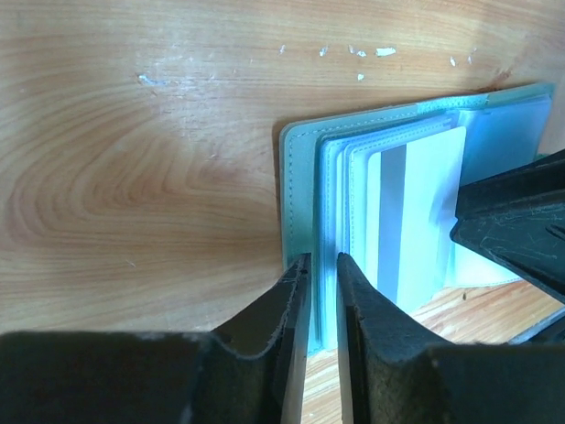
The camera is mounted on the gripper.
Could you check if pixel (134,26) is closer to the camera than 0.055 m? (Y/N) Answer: N
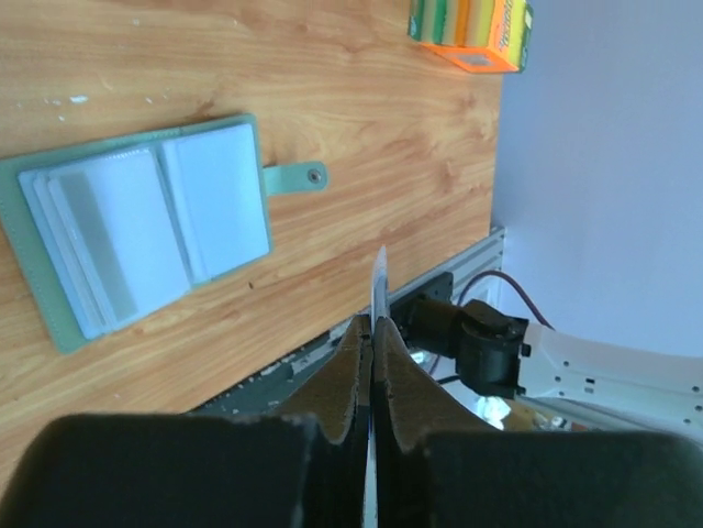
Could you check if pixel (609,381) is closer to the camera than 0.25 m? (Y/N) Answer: N
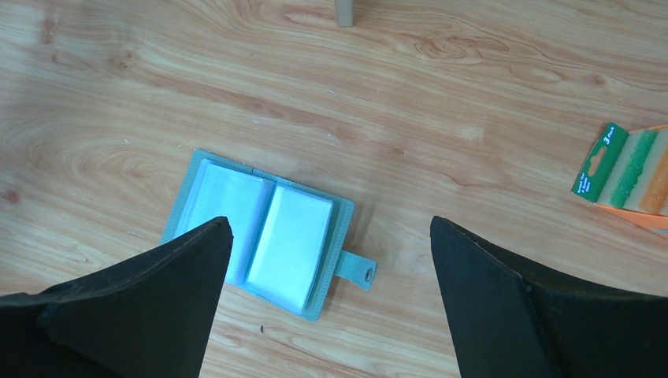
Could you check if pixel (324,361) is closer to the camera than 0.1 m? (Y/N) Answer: N
